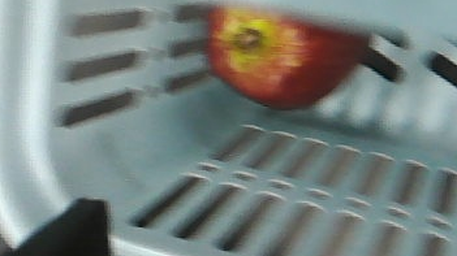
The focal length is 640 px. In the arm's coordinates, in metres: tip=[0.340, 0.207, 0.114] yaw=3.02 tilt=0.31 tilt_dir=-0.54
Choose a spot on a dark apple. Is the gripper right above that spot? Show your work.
Dark apple: at (284, 63)
Where the gripper would land: (431, 56)
Gap right in the picture ≈ -0.051 m
Gap up in the picture ≈ 0.007 m
Picture right, in the arm's axes = (cos(yaw), sin(yaw)) = (cos(3.02), sin(3.02)) = (-0.993, 0.121)
Picture up, in the arm's axes = (-sin(yaw), cos(yaw)) = (-0.121, -0.993)
Move = gap right · picture right + gap up · picture up = -0.051 · (-0.993, 0.121) + 0.007 · (-0.121, -0.993) = (0.050, -0.013) m
Target = tip + move = (0.340, 0.207) + (0.050, -0.013) = (0.390, 0.194) m
Distance to move = √(0.050² + (-0.013)²) = 0.052 m
Lined up (within 0.02 m)? 0.052 ≥ 0.02, so no
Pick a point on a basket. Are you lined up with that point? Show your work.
Basket: at (328, 233)
Where the gripper would land: (431, 56)
Gap right in the picture ≈ -0.026 m
Gap up in the picture ≈ -0.053 m
Picture right, in the arm's axes = (cos(yaw), sin(yaw)) = (cos(3.02), sin(3.02)) = (-0.993, 0.121)
Picture up, in the arm's axes = (-sin(yaw), cos(yaw)) = (-0.121, -0.993)
Move = gap right · picture right + gap up · picture up = -0.026 · (-0.993, 0.121) + (-0.053) · (-0.121, -0.993) = (0.032, 0.049) m
Target = tip + move = (0.340, 0.207) + (0.032, 0.049) = (0.372, 0.256) m
Distance to move = √(0.032² + 0.049²) = 0.059 m
Lined up (within 0.02 m)? 0.059 ≥ 0.02, so no
